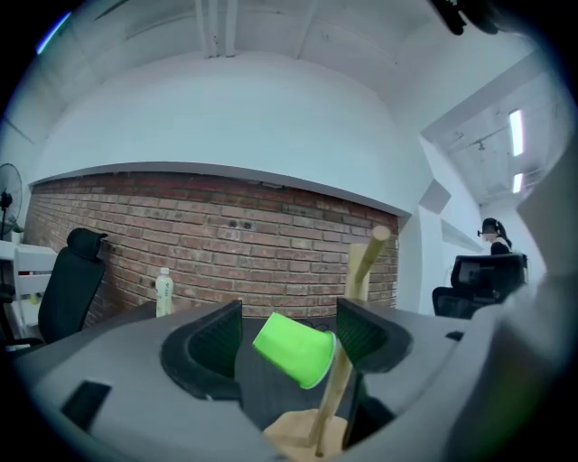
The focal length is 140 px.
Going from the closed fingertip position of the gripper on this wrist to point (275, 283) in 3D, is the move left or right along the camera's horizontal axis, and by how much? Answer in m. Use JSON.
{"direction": "left", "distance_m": 0.078}

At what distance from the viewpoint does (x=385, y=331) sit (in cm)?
4.1

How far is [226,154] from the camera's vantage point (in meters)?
0.54

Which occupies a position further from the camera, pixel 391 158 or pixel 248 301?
pixel 391 158

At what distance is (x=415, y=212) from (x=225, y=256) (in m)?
1.24

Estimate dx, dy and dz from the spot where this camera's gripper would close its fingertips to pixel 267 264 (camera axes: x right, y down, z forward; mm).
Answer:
(-117, 113, 534)

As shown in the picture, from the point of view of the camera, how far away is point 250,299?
59.8 cm

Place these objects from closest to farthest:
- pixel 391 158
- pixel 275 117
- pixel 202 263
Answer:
pixel 202 263, pixel 275 117, pixel 391 158

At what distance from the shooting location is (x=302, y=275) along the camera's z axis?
26.54 inches

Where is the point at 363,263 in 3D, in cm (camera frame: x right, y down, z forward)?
(5.6, 2.5, 9.5)

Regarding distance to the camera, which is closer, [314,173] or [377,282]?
[314,173]

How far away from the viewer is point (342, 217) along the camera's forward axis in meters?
0.79

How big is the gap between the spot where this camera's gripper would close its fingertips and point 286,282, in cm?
57.9

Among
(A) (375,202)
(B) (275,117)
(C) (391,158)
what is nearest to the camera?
(B) (275,117)

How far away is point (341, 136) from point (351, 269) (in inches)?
35.52

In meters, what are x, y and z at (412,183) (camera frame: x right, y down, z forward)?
(0.917, -0.356, 0.786)

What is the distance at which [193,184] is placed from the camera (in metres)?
0.61

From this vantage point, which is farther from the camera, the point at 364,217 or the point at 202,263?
the point at 364,217

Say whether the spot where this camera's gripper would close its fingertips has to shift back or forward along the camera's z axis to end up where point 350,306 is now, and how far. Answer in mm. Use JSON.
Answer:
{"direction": "back", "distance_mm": 37}

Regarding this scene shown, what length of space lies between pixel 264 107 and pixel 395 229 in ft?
4.00

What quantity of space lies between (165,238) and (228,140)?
580 mm

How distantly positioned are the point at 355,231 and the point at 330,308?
0.48m

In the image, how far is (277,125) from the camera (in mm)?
621

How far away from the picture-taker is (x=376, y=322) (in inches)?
1.92

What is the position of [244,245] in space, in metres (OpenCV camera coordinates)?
(-0.221, 0.073, 0.631)

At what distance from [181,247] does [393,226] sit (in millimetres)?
1357

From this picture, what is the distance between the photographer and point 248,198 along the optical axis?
2.198 ft
